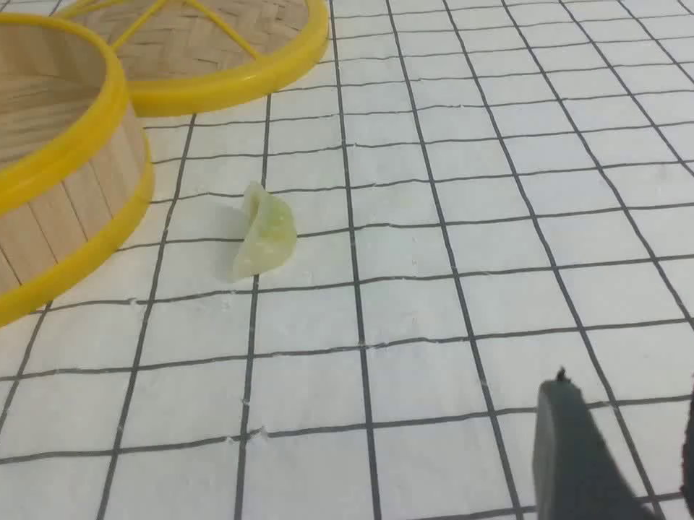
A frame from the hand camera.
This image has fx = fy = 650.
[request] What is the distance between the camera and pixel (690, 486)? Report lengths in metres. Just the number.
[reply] 0.113
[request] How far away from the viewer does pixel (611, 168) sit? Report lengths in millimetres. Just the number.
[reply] 367
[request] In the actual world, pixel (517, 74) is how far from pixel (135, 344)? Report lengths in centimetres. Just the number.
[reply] 31.6
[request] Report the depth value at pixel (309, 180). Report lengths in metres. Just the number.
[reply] 0.377
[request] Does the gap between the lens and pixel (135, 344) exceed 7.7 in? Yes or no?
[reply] Yes.
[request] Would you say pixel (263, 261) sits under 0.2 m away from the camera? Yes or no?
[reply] No.
